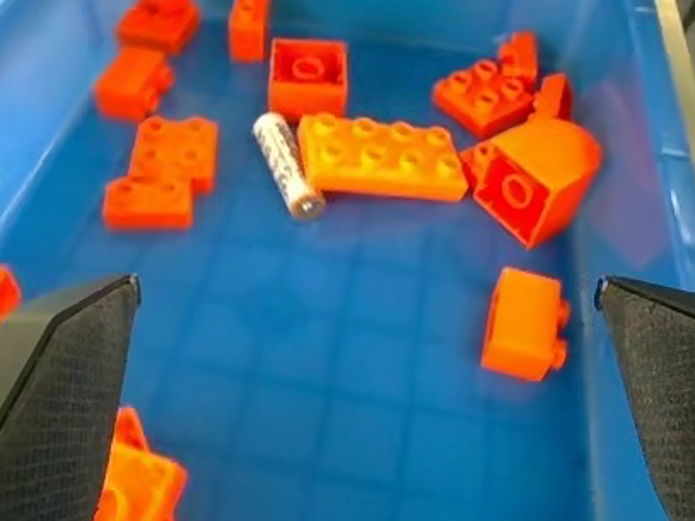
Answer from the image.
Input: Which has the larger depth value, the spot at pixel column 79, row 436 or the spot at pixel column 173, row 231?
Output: The spot at pixel column 173, row 231.
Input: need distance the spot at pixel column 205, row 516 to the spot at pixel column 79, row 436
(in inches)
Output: Approximately 4.5 inches.
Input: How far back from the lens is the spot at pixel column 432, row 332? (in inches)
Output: Approximately 8.7 inches.
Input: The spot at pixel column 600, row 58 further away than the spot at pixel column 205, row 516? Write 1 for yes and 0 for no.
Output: 1
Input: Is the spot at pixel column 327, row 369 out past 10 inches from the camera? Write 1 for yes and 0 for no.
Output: 0
